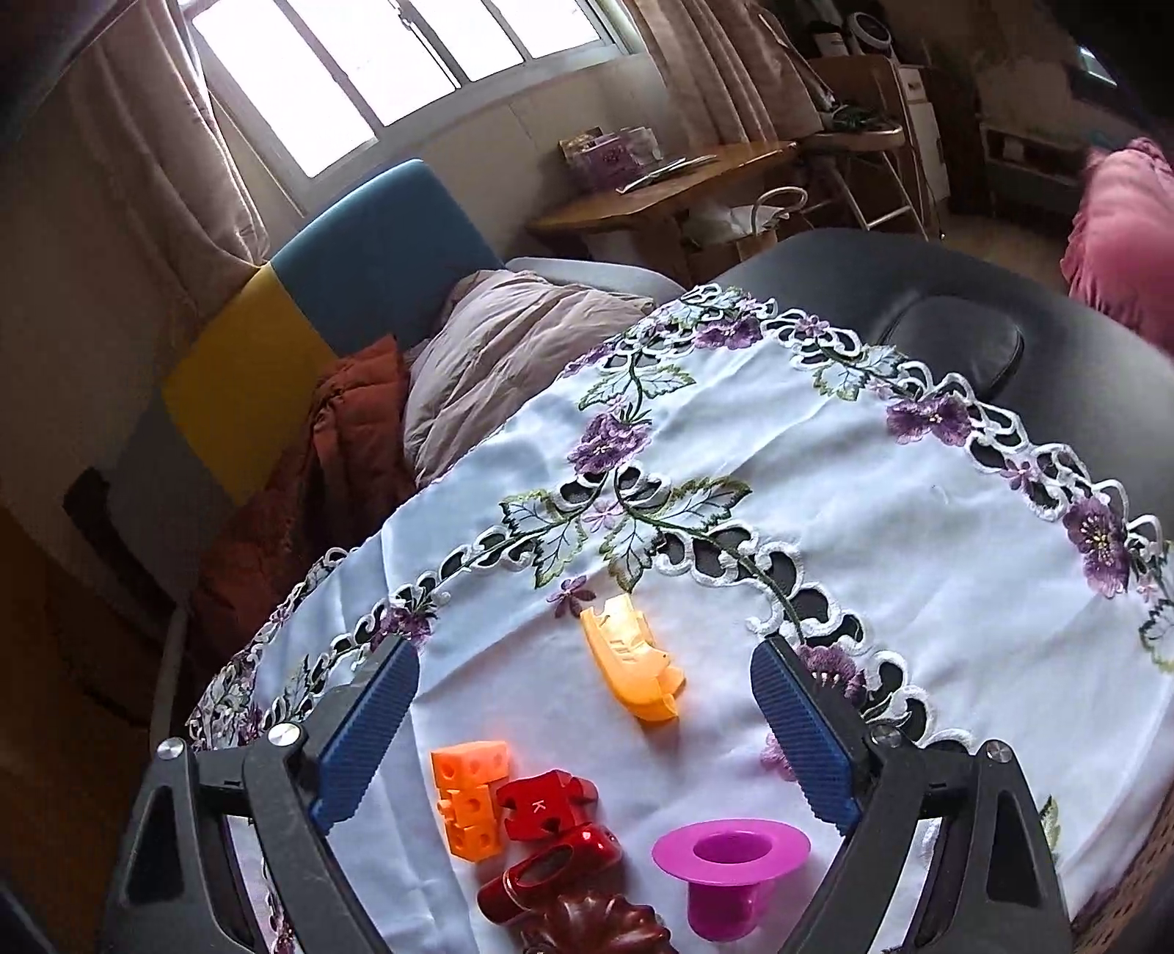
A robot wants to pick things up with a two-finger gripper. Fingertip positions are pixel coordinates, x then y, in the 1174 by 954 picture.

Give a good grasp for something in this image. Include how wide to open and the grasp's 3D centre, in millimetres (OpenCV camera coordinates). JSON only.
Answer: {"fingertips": [[591, 688], [677, 632]], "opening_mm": 51, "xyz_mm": [25, 72, 214]}

